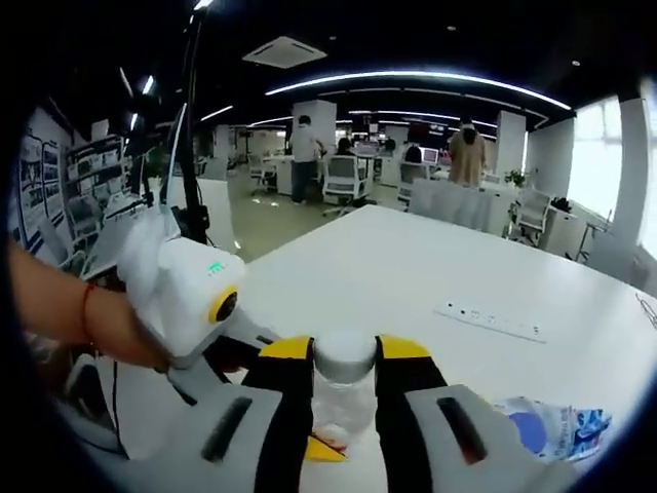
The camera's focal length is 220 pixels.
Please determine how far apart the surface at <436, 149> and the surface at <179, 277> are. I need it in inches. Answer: approx. 134.7 inches
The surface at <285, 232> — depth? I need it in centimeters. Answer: approx. 263.4 centimeters
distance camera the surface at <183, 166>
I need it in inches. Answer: approx. 15.8 inches
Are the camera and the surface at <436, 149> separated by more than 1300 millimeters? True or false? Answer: true
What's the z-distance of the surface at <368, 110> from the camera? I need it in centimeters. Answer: approx. 478.9 centimeters
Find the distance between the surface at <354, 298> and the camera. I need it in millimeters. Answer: approx. 428 millimeters
